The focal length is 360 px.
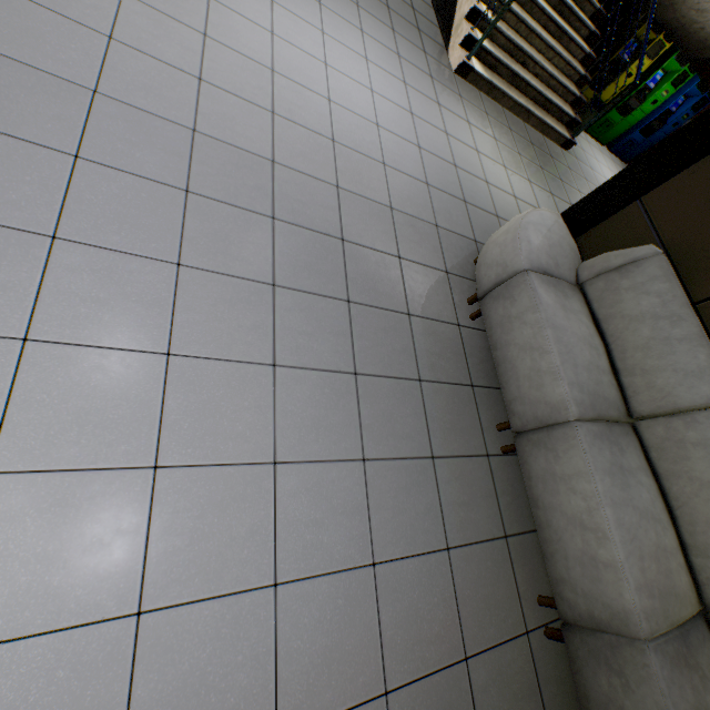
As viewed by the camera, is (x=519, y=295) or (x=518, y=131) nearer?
(x=519, y=295)

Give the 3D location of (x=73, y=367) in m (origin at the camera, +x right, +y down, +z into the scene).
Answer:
(-1.14, 0.05, 1.44)

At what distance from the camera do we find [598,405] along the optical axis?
2223 millimetres

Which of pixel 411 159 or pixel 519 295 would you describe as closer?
pixel 519 295

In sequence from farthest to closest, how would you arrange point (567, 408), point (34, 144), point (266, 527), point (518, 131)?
1. point (518, 131)
2. point (567, 408)
3. point (34, 144)
4. point (266, 527)

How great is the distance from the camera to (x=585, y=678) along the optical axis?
6.17 feet

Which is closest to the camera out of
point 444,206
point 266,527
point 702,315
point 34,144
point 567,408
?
point 266,527

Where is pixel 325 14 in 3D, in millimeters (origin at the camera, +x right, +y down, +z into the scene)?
(-297, -3440, 3592)

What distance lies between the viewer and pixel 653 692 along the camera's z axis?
1.64 meters

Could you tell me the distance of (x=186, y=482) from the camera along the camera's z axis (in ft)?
4.89

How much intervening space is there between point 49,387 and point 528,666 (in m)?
2.77

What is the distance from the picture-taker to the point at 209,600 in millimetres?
1381

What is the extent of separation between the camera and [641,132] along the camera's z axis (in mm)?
7367

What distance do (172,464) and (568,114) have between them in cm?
745

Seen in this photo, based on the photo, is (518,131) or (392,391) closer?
(392,391)

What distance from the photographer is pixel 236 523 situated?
153 centimetres

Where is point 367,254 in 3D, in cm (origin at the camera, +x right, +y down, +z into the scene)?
(9, -73, 258)

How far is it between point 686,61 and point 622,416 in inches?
309

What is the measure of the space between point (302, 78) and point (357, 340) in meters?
2.40

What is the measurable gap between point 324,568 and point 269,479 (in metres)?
0.48

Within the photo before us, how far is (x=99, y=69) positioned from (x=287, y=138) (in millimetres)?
1129

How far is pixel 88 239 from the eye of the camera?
1.65 meters

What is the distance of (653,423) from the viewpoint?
225 centimetres
